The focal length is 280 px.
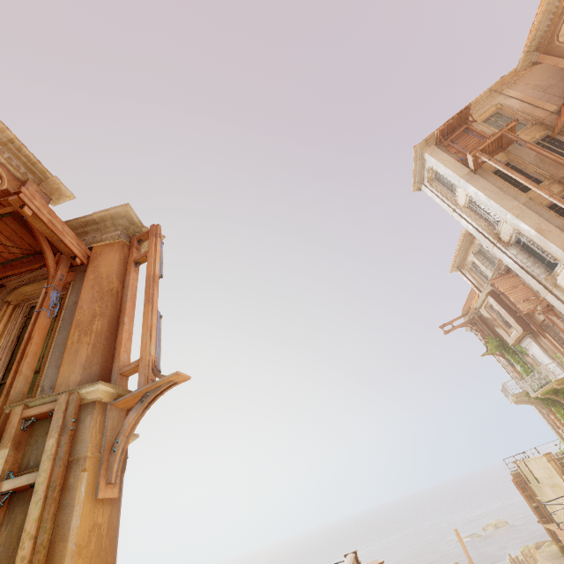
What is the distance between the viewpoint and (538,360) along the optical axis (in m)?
22.5

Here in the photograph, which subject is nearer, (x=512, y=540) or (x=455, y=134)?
(x=455, y=134)

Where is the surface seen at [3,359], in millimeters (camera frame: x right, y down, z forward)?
(-5691, 1573, 5754)

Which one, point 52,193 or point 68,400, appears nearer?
point 68,400

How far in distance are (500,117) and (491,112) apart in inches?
29.3

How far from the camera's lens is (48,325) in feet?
17.2

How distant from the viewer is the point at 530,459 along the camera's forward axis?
19.8m

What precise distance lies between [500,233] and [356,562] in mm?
18154

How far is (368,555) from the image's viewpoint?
257ft

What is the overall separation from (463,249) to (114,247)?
94.5 ft

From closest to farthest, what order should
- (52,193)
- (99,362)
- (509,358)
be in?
(99,362)
(52,193)
(509,358)

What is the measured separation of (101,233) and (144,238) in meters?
1.04

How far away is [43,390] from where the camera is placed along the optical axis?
4.74m

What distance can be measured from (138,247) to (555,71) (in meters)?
25.3

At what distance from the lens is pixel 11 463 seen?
360 centimetres

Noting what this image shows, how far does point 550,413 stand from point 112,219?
34840 millimetres

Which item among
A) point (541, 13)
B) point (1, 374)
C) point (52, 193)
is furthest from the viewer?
point (541, 13)

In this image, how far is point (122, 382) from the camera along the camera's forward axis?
470cm

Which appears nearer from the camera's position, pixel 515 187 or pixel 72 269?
pixel 72 269

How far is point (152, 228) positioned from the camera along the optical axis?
6.96m

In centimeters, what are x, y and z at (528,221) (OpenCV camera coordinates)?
(1270, -311, 1454)

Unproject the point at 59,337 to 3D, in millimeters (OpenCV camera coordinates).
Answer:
(-4287, 1061, 5434)

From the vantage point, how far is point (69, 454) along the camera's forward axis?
12.1 ft
